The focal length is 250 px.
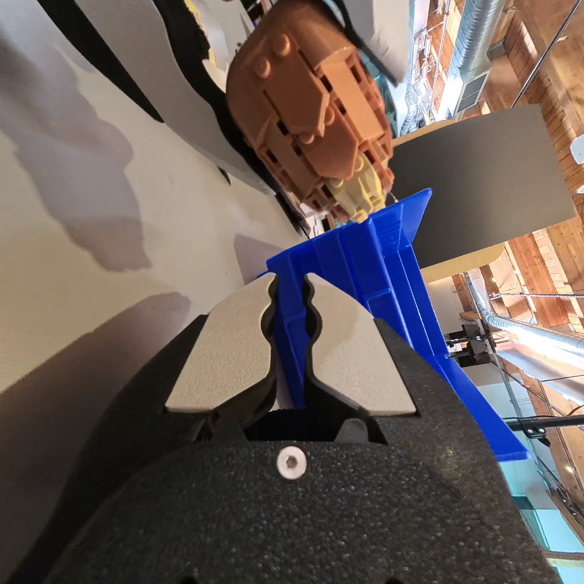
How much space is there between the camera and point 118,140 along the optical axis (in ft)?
0.531

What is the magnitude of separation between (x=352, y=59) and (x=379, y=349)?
3.72 inches

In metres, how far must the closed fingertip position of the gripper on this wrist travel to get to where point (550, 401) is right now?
7.296

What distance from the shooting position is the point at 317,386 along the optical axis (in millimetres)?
70

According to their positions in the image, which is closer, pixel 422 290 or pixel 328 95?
pixel 328 95

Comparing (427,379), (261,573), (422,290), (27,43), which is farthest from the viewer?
(422,290)

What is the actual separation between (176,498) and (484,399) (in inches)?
12.48

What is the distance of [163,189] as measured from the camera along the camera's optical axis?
0.605ft

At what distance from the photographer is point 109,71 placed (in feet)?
0.322

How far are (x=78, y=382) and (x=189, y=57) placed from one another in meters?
0.139

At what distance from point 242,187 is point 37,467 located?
11.67 inches

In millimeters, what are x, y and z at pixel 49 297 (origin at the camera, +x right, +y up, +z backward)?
(-104, -2, -105)

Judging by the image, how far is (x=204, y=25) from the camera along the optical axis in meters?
0.312

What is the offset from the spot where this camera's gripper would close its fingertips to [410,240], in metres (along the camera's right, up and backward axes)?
(0.187, 0.073, -0.242)

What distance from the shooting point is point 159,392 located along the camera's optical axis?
0.219 ft

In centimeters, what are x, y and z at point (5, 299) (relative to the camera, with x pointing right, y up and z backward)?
(-10.9, -0.3, -9.3)

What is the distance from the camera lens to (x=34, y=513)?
83mm

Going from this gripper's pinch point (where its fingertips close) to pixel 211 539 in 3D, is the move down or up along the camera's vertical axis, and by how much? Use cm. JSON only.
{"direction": "down", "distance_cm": 4.9}

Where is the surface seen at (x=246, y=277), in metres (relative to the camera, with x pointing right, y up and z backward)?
(-0.047, 0.015, -0.251)

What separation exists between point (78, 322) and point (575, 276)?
5.182 m

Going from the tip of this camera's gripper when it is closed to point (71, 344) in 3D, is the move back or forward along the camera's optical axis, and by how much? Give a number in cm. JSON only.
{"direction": "back", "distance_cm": 3.8}

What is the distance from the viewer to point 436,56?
473.9 centimetres

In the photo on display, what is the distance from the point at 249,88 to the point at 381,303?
16.6 cm

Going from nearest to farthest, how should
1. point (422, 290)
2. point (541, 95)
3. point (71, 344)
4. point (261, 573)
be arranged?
point (261, 573) → point (71, 344) → point (422, 290) → point (541, 95)

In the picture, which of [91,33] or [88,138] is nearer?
[91,33]

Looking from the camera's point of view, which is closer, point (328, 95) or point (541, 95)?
point (328, 95)

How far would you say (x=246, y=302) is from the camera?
0.335ft
